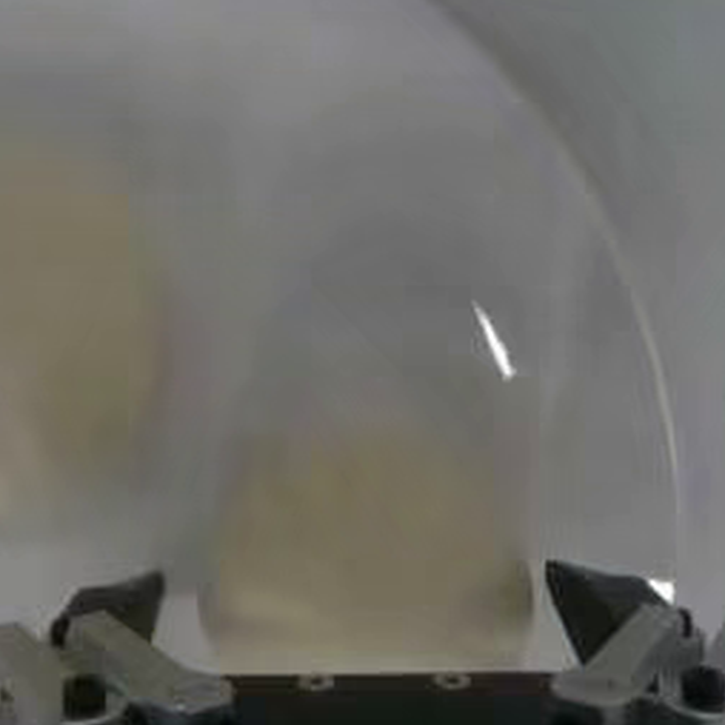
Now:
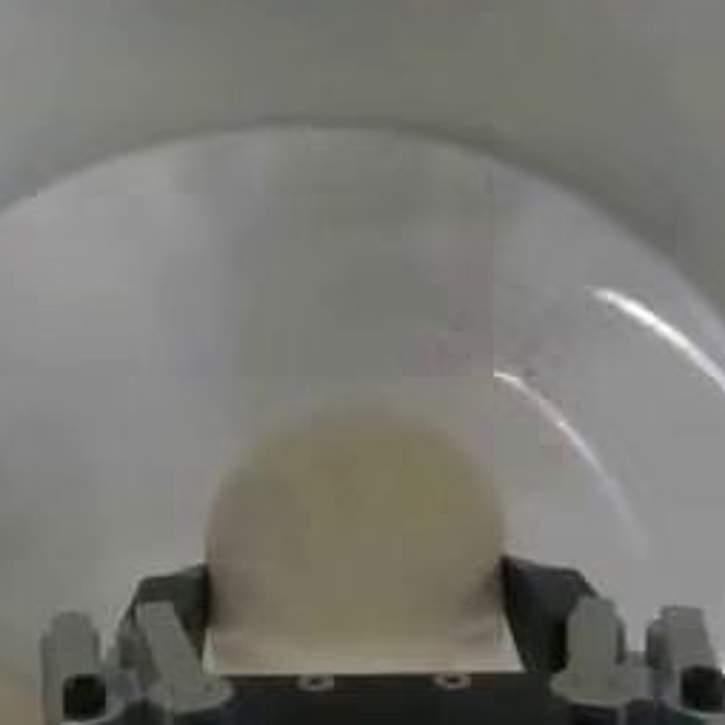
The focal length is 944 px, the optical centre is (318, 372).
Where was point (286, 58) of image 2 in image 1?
out of view
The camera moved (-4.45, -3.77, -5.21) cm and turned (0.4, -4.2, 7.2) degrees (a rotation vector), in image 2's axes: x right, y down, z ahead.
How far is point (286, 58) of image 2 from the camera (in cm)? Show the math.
In image 1: out of view, so can't triangulate
Estimated depth ≈ 28.1 cm
